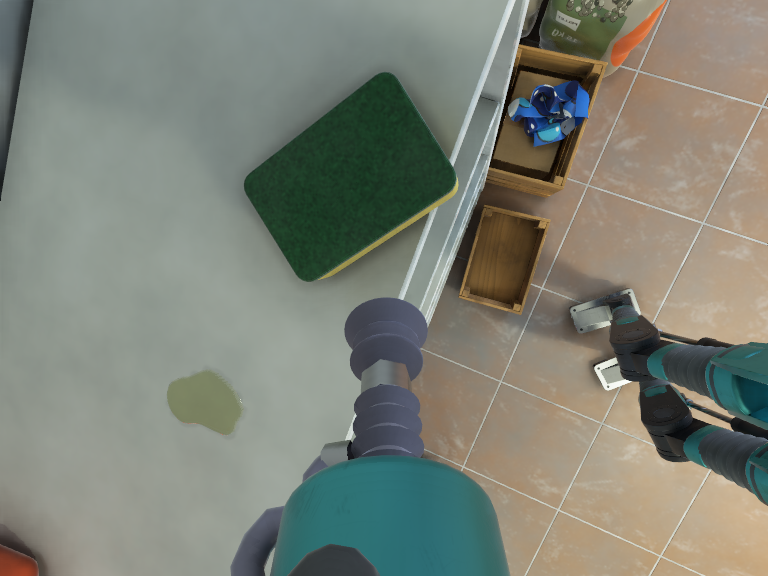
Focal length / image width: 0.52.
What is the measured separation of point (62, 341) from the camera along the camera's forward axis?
291mm

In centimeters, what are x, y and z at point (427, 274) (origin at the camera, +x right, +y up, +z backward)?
(5.1, 1.6, -48.2)

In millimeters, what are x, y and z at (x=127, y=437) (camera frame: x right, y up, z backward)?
(-179, -104, -289)

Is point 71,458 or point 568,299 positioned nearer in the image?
point 71,458

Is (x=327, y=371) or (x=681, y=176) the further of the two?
(x=681, y=176)

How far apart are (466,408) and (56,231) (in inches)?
54.09

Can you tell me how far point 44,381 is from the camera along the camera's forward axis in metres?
0.298

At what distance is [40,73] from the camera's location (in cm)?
26.7

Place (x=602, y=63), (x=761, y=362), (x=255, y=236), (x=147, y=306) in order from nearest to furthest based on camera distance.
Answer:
(x=255, y=236) → (x=147, y=306) → (x=761, y=362) → (x=602, y=63)

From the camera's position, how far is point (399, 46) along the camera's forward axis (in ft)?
0.720

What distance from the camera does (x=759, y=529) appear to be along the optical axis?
1317 millimetres

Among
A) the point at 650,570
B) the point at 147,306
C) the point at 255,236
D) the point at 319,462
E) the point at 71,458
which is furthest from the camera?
the point at 650,570

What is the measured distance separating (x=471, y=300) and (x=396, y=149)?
1.149 m

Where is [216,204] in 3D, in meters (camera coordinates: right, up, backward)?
(-0.102, 0.051, -0.253)

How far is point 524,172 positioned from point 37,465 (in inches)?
48.45

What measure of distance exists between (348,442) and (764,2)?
1.711 meters

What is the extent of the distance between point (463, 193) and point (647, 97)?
3.732ft

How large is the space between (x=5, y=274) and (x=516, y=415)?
56.08 inches

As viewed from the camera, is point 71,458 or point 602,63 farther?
point 602,63

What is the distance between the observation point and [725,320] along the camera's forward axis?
1264 mm

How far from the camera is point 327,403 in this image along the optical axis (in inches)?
10.00

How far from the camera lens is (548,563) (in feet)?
4.837

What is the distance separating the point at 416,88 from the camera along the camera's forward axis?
0.723 feet
